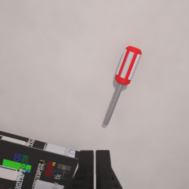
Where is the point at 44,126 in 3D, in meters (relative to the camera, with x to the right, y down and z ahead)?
(-0.078, 0.049, 0.330)

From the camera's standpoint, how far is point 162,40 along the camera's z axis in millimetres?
281

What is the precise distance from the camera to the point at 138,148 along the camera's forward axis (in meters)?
0.347

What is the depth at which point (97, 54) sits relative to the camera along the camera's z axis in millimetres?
288

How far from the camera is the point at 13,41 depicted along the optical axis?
28.1cm

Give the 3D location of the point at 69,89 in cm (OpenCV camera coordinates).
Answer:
(-3.6, -0.7, 30.7)

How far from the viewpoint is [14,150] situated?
32.2cm

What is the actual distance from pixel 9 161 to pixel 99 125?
0.149 meters

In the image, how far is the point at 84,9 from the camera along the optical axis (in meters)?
0.266

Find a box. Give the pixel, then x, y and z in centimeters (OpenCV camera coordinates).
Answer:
(18,165), at (-11.9, 11.0, 33.3)

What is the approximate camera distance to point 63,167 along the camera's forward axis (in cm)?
33.6

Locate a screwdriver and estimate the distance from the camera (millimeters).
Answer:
[124, 75], 275 millimeters

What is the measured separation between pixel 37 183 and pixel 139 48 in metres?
0.267

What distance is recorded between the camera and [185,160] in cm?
35.8
